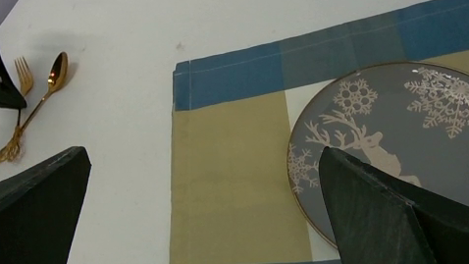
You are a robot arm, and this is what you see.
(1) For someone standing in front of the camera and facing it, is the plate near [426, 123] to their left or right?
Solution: left
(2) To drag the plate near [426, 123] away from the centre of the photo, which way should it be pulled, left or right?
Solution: right
